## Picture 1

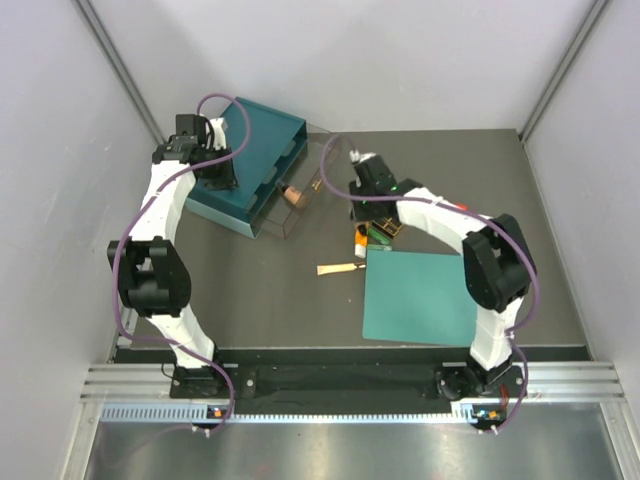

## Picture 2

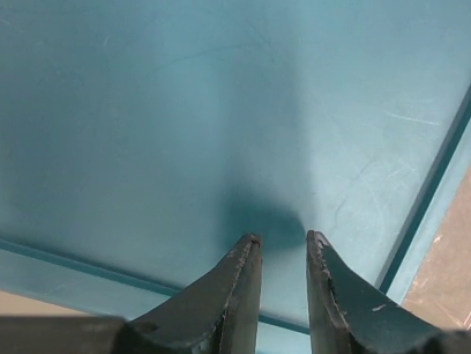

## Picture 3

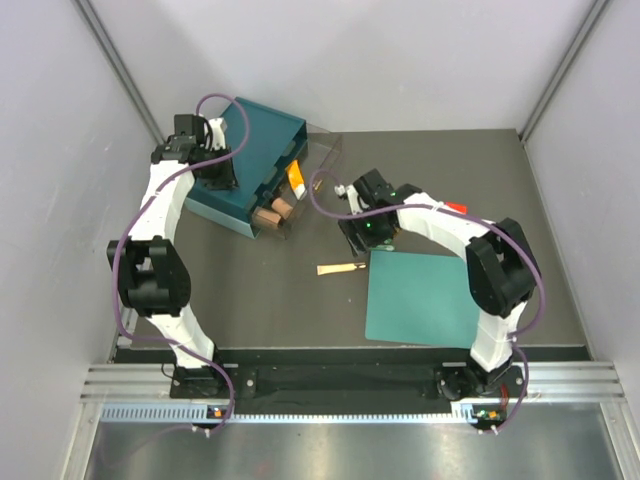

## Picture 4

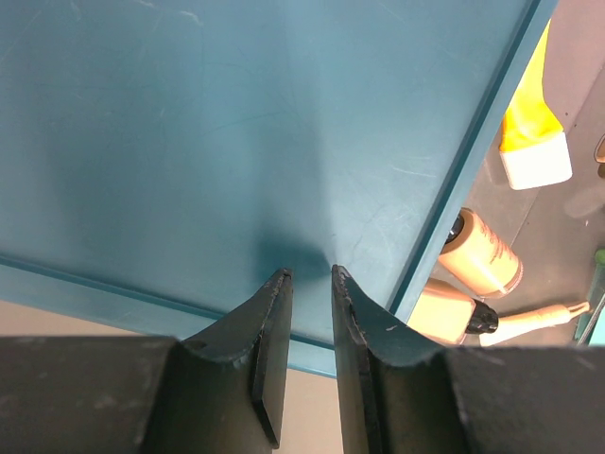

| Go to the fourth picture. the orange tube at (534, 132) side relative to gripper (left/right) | Right. |
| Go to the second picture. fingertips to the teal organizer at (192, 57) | 6 cm. |
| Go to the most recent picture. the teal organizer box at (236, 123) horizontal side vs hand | Left. |
